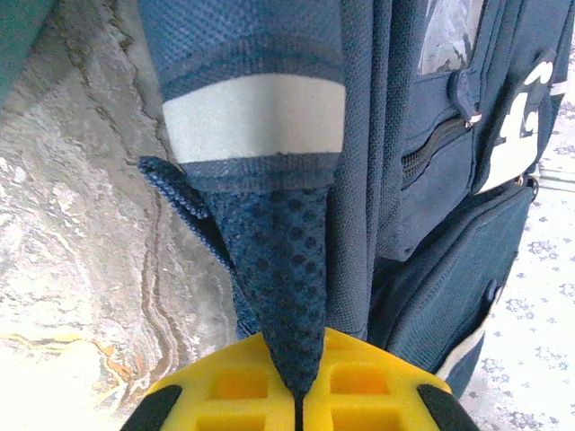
the depth at point (465,156)? Reply in plain English.

Along the camera's viewing axis, point (465,156) is 20 cm out.

I want to know how far point (311,366) is from point (72,212). Reply in plain English.

distance from point (311,366) to point (72,212) is roughly 12 cm

Which one is more distant from the lens: point (72,212) or point (299,18)? Reply in plain English.

As for point (72,212) and point (299,18), the farther away is point (72,212).

Give the depth of point (79,365) relative to the camera. Reply in plain English.

In this image, the depth of point (79,365) is roughly 16 cm.

